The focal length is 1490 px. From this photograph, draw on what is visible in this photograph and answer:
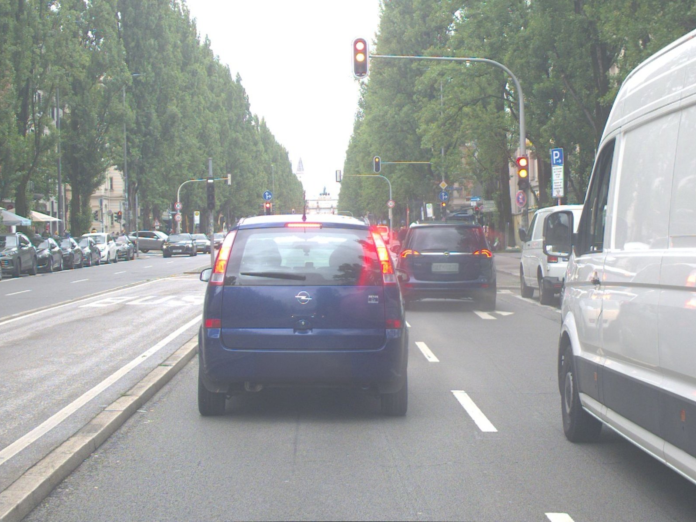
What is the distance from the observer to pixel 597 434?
10.2 m

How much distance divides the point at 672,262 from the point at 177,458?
372 centimetres

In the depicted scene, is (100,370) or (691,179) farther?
(100,370)

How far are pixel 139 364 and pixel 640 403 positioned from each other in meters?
7.86

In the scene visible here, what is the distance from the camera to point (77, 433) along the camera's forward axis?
10.1m

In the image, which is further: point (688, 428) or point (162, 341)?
point (162, 341)

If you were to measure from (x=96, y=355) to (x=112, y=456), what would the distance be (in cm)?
672

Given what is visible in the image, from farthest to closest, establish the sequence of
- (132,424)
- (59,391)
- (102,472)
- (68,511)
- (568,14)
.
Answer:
(568,14)
(59,391)
(132,424)
(102,472)
(68,511)

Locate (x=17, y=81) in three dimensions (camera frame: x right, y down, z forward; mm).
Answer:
(-15202, -8199, 68449)

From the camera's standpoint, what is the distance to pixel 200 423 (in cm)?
1147

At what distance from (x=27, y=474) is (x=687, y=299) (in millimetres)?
3813

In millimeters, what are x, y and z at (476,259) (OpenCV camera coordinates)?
(2302, -16, 26628)

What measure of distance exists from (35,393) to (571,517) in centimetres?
599

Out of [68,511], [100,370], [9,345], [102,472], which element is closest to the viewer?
[68,511]

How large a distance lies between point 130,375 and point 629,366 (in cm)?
662

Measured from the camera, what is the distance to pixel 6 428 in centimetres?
1040

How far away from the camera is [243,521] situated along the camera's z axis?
25.1 feet

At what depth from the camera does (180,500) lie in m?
8.16

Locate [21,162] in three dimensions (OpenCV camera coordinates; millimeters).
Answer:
(-16197, -4875, 73970)

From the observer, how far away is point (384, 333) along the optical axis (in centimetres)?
1144

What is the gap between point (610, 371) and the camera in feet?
29.7

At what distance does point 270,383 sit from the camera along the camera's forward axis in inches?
450

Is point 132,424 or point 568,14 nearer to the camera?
point 132,424
